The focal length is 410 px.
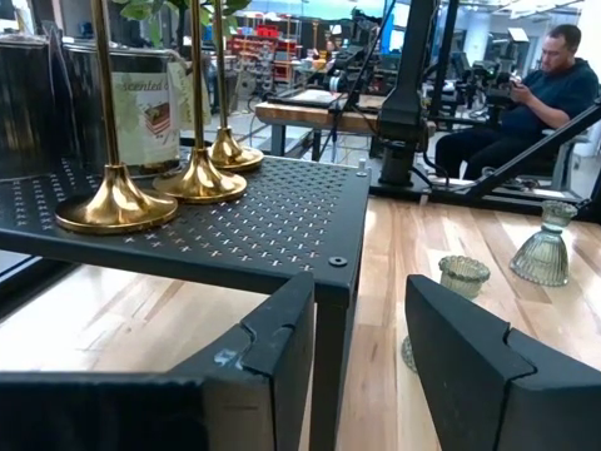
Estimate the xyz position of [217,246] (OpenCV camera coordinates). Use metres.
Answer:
(-0.048, 0.012, 0.242)

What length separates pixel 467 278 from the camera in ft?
1.111

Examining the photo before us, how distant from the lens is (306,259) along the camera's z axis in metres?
0.230

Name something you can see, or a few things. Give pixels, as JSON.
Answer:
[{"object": "table", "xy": [346, 119]}]

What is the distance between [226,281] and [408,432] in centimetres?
21.0

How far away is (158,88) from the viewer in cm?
31.8

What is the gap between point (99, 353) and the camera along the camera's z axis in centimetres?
38.4

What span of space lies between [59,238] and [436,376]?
0.756ft

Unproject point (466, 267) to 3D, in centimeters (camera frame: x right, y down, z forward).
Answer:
(14.8, 3.7, 35.1)

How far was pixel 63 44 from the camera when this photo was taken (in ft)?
1.011

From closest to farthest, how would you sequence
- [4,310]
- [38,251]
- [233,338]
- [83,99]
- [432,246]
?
[233,338], [38,251], [83,99], [4,310], [432,246]

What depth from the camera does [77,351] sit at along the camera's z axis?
38.4 centimetres

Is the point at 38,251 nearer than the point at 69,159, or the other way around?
the point at 38,251

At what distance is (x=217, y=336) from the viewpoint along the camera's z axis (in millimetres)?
420

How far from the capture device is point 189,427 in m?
0.036

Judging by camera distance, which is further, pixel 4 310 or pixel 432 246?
pixel 432 246

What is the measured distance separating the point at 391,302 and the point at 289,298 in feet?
1.382

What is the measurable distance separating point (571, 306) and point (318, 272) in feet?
1.466
